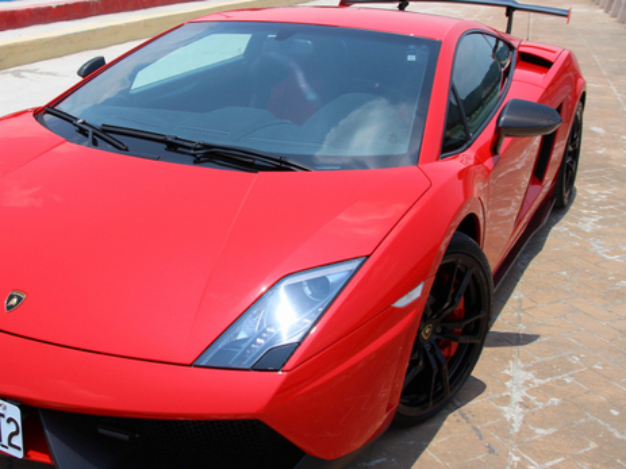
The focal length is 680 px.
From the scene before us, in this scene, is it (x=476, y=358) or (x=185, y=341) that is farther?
(x=476, y=358)

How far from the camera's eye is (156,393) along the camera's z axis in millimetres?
1599

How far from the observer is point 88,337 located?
1.68 metres

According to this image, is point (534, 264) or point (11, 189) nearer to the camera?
point (11, 189)

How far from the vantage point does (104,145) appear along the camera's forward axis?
2.46 meters

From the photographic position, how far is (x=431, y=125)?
255cm

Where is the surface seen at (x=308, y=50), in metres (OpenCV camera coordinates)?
(-0.02, -0.78, 2.88)

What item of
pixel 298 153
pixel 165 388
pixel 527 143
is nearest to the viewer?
pixel 165 388

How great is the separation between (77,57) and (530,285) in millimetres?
7170

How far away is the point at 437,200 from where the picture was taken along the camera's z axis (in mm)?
2232

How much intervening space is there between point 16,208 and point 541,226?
3.04 meters

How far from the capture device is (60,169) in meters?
2.29

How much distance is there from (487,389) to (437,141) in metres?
1.00

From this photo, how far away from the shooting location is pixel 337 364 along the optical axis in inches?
69.6

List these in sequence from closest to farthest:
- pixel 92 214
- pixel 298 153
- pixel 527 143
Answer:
pixel 92 214, pixel 298 153, pixel 527 143

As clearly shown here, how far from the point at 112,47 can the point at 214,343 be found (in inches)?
362

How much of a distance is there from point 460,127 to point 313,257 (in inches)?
44.1

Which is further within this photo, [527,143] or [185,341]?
[527,143]

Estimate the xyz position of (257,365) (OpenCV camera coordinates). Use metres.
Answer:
(-0.14, 0.32, 1.67)

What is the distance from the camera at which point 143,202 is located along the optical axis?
2084 mm

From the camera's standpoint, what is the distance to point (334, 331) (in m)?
1.77

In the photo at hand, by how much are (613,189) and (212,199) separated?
13.6 ft

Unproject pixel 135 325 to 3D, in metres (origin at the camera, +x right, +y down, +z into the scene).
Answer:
(-0.45, 0.23, 1.70)
